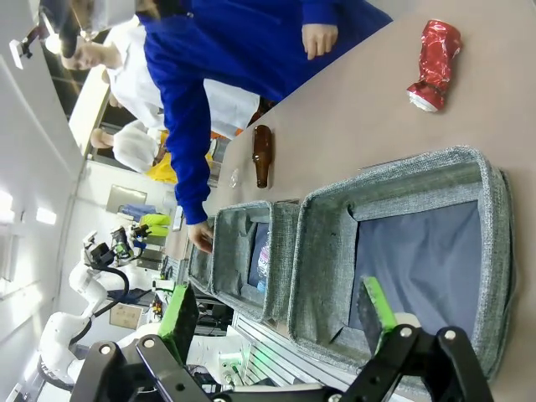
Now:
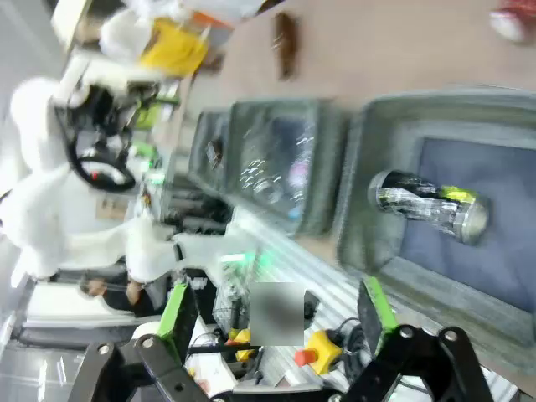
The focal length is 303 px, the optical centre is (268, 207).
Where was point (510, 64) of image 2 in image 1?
[424, 136]
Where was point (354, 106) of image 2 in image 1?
hidden
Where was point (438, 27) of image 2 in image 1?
[368, 121]
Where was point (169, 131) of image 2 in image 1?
[178, 242]
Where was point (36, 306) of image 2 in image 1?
[44, 399]
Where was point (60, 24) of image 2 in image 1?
[76, 131]
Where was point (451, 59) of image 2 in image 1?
[379, 148]
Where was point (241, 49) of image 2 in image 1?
[231, 164]
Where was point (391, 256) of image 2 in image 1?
[341, 328]
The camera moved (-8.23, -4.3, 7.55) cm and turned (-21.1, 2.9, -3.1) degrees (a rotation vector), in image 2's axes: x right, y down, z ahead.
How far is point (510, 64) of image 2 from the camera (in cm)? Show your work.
Match in image 1: (424, 136)
Lens distortion: too large to triangulate
Estimated depth: about 24.2 cm
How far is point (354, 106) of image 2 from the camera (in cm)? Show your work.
Match in image 1: hidden, so can't triangulate
Estimated depth: about 47.1 cm
